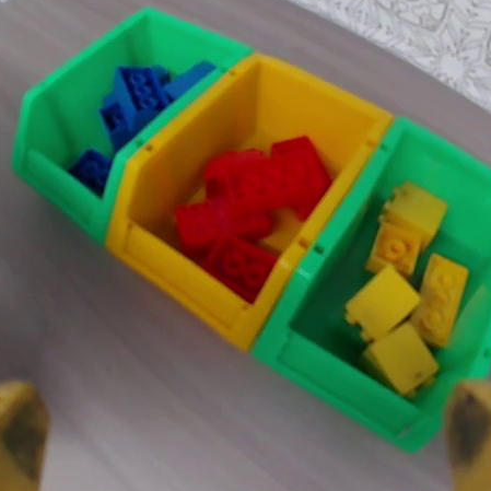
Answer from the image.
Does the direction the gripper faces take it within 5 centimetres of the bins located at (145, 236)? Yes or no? no
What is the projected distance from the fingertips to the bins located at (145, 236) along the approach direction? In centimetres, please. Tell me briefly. 18.4 centimetres along the approach axis.
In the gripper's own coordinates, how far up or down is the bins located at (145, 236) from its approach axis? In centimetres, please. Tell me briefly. Move the gripper 7.2 centimetres down.
